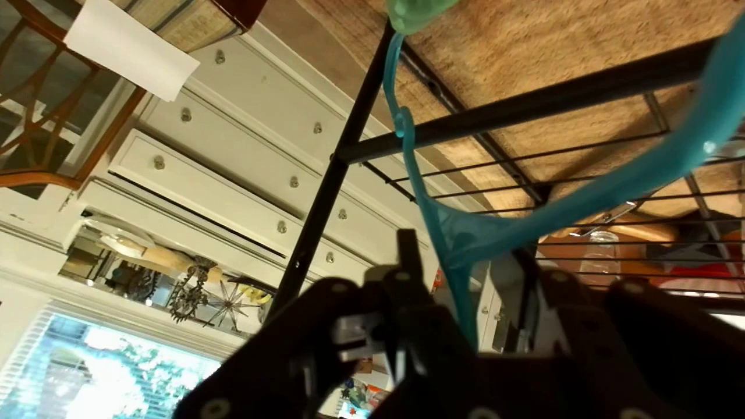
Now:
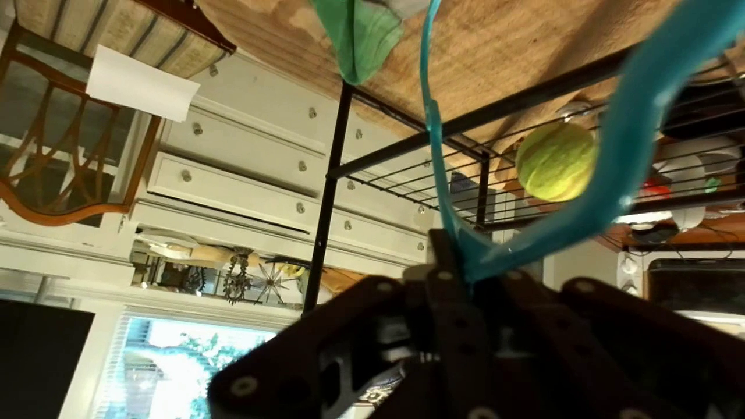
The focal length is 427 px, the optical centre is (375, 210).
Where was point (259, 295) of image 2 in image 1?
[213, 316]
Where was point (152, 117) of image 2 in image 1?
[136, 90]
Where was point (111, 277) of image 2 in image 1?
[35, 261]
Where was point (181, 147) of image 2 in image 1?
[162, 130]
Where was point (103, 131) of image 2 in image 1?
[72, 91]
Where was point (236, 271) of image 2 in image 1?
[192, 284]
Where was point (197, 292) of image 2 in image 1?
[145, 299]
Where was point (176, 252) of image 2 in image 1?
[127, 248]
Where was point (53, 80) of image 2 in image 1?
[28, 18]
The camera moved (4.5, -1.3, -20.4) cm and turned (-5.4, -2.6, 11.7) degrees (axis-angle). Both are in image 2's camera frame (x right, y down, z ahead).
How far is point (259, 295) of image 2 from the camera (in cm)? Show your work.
In image 1: (213, 316)
Lens distortion: small
Corrected for the turn = (213, 316) rotated by (5.4, 2.6, -11.7) degrees = (258, 301)
Shift in y = 301 − 295 = 6 px, too small to triangulate
Estimated depth ≈ 201.7 cm
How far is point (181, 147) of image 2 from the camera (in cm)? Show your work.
In image 1: (162, 130)
Lens distortion: small
Corrected for the turn = (162, 130) rotated by (5.4, 2.6, -11.7) degrees = (166, 133)
Shift in x = 166 − 181 = -15 px
Pixels from centre = 166 − 375 = -209 px
Depth = (focal length × move right − pixels from centre × move ahead) / shift = (427 × 4.5 − (-209) × (-20.4)) / (-15) = (1921.5 − 4263.6) / (-15) = -2342.1 / (-15) = 156.1 cm
